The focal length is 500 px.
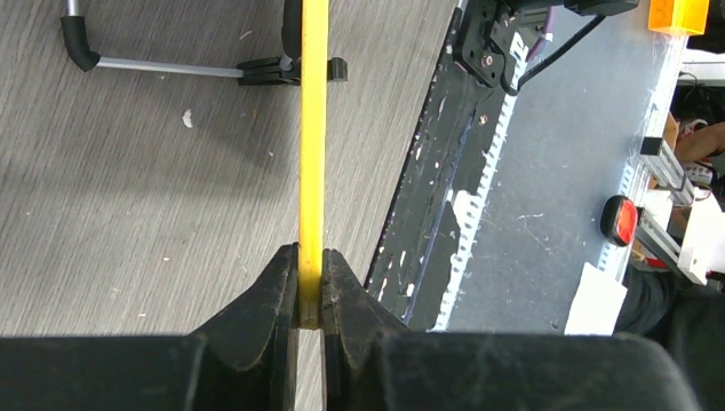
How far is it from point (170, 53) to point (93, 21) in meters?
0.04

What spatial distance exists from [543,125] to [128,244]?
473 millimetres

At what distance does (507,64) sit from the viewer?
0.50 meters

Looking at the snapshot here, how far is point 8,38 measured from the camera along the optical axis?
0.21 meters

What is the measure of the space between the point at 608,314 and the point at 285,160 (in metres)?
0.65

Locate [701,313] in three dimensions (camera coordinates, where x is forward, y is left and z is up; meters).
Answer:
(1.109, -0.711, -0.226)

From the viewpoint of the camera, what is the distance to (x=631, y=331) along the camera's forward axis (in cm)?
98.5

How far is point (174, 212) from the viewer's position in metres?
0.28

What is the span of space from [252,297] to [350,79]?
0.29 meters

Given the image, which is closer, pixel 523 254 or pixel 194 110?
pixel 194 110

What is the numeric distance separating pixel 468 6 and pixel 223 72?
25.7cm

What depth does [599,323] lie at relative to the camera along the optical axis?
77.0 centimetres

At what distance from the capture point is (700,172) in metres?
3.09

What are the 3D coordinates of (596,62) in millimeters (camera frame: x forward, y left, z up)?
(654, -296, 182)

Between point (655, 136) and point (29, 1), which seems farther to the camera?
point (655, 136)

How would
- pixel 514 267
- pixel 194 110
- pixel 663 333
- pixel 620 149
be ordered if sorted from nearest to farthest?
pixel 194 110 < pixel 514 267 < pixel 620 149 < pixel 663 333

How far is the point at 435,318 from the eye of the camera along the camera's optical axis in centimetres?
48.2

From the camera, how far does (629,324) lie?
0.97 metres

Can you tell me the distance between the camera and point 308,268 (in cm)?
11.9

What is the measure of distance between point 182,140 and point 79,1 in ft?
0.29

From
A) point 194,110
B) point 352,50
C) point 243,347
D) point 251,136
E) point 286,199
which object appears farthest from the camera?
point 352,50

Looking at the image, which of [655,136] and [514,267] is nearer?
[514,267]

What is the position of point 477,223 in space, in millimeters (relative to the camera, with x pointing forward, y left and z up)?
(510, -114, -18)
